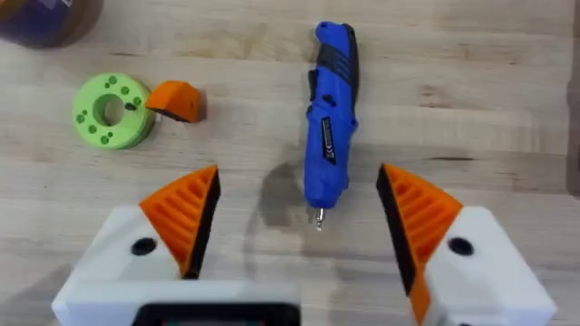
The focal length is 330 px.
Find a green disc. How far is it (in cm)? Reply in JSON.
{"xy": [111, 110], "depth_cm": 39.5}
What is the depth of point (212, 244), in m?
0.39
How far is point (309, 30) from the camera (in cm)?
39.6
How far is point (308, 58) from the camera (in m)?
0.39
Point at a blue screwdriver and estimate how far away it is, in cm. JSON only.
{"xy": [327, 127], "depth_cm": 34.7}
